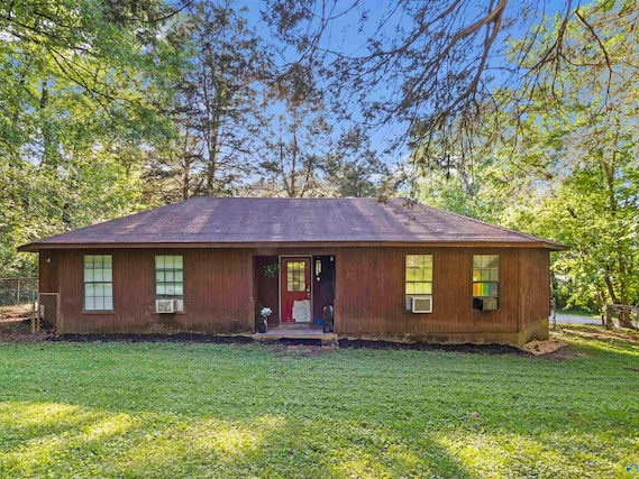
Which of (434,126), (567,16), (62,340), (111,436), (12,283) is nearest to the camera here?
(111,436)

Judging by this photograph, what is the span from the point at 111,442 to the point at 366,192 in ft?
15.4

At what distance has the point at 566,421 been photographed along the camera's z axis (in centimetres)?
375

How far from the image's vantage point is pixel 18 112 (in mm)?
7658

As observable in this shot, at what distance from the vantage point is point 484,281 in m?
7.89

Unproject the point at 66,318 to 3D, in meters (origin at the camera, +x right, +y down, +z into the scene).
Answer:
(-5.69, 1.77, 7.86)

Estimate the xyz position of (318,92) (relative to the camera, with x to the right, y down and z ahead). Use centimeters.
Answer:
(-2, -203, 490)

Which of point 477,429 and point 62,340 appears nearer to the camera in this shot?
point 477,429

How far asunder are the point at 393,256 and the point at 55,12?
827cm

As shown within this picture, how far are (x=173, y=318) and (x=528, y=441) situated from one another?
6.90m

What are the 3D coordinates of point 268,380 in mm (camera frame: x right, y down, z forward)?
(-698, 1944, 4865)

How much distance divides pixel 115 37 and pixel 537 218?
12.6 m

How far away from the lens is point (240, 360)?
19.5ft

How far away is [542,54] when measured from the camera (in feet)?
16.6

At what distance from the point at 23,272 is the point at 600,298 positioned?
72.3 feet

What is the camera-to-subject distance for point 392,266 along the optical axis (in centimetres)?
780

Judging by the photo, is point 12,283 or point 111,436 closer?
point 111,436

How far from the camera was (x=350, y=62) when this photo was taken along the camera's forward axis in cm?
476

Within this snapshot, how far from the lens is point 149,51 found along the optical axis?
23.9 feet

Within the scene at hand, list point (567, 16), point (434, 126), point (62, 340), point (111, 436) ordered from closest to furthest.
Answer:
point (111, 436)
point (567, 16)
point (434, 126)
point (62, 340)

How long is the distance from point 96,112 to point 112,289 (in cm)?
447

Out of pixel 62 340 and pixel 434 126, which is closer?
pixel 434 126

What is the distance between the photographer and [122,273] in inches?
309
